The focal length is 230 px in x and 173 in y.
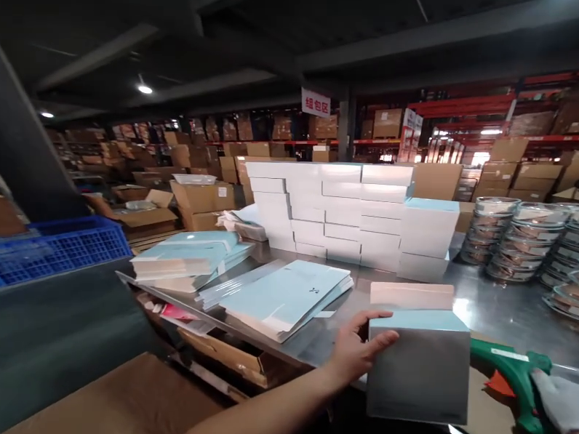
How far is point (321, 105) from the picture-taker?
16.228 feet

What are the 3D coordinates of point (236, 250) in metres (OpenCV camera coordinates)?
(-0.187, 0.169, 0.905)

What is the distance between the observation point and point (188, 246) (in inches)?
31.67

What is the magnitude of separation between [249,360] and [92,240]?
247.3 centimetres

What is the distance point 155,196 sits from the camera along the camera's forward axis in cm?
348.5

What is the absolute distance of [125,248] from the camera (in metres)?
2.85

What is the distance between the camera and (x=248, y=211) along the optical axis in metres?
1.27

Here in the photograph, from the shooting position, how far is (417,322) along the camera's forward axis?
291 mm

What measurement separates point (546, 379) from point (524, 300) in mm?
442

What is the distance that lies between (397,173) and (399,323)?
49.3 centimetres

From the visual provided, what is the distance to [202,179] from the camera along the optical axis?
3.21 meters

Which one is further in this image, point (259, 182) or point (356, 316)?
point (259, 182)

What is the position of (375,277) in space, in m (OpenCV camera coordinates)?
(0.331, 0.311, 0.830)

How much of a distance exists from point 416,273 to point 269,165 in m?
0.69

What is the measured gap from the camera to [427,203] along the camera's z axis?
0.62 metres

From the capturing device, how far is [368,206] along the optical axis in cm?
69.6

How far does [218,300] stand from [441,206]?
703 millimetres

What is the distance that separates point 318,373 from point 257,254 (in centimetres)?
91.6

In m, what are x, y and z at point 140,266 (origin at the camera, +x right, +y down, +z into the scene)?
(-0.417, 0.195, 0.754)
